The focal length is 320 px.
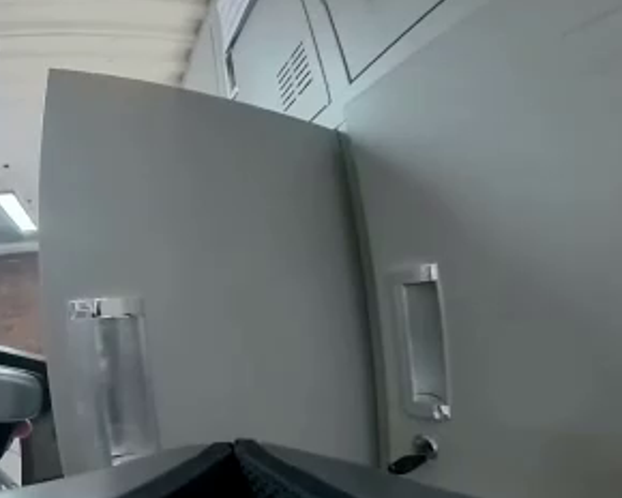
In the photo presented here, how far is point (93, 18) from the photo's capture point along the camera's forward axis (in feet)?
4.498

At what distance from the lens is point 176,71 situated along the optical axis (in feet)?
6.690

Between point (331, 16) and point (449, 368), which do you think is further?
point (331, 16)

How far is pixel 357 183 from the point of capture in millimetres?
298

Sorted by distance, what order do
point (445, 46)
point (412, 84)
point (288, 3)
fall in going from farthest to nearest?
point (288, 3) > point (412, 84) > point (445, 46)

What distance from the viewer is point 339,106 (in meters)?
0.314

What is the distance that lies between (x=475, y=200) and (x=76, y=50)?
2340mm

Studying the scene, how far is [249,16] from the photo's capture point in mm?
470

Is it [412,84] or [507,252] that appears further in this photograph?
[412,84]

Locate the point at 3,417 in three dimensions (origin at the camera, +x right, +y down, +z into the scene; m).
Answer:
(-0.155, 0.086, 0.105)

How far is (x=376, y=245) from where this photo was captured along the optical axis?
0.279 m

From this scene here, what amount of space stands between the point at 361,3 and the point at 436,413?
34.9 centimetres

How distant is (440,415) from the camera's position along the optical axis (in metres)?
0.212

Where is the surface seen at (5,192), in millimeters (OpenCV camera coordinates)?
(-2754, -617, 2153)

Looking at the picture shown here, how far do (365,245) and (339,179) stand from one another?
6.4 cm

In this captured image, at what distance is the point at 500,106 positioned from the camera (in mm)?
188

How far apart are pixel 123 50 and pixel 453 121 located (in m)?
2.259

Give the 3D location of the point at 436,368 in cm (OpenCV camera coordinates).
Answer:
(9.0, 8.0, 21.8)

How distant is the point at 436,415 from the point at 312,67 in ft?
1.161

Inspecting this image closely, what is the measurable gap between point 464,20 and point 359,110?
0.382 ft

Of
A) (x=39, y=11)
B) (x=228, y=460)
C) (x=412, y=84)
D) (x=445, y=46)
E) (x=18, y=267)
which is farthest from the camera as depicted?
(x=18, y=267)

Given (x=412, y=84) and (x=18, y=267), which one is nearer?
(x=412, y=84)

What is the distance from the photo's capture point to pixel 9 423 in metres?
0.135
